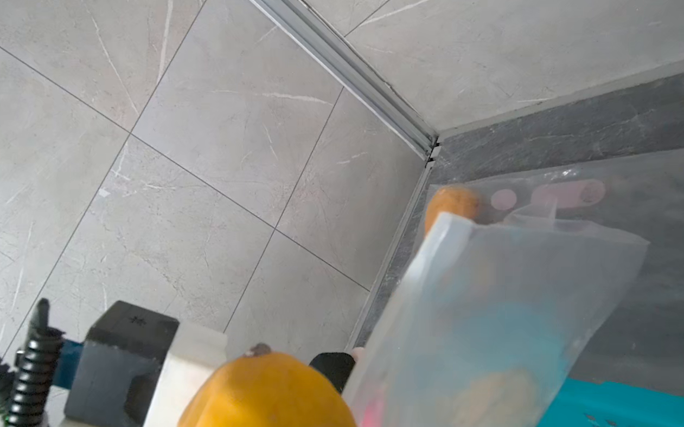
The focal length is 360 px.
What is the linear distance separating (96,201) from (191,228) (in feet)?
0.433

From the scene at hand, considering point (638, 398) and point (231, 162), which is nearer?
point (638, 398)

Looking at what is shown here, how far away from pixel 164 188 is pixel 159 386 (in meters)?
0.458

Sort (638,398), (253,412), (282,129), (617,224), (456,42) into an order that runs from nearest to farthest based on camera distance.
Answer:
(253,412), (638,398), (617,224), (456,42), (282,129)

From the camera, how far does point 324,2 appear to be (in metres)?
0.575

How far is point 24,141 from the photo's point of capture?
406 mm

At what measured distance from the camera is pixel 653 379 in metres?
0.310

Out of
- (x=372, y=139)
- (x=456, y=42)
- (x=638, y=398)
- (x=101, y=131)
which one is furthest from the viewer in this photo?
(x=372, y=139)

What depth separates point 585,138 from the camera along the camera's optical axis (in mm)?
474

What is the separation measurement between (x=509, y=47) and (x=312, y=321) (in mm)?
457

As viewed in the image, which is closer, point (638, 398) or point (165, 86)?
point (638, 398)

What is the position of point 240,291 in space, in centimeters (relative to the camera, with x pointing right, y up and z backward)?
(-16.4, -11.5, -55.0)

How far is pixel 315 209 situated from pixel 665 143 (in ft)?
1.346

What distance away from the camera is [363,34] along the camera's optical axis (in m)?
0.597

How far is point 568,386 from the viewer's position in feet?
0.812

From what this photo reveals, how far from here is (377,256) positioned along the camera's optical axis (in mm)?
687

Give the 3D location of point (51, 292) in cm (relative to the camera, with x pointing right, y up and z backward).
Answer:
(-38.3, -9.6, -41.5)

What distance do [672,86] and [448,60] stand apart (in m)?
0.241

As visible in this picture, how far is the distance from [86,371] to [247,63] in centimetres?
54.6

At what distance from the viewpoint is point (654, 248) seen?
1.189 feet

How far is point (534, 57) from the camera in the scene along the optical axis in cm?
52.0

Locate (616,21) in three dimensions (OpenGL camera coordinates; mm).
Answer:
(273, 180, -449)

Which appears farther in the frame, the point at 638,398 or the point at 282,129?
the point at 282,129
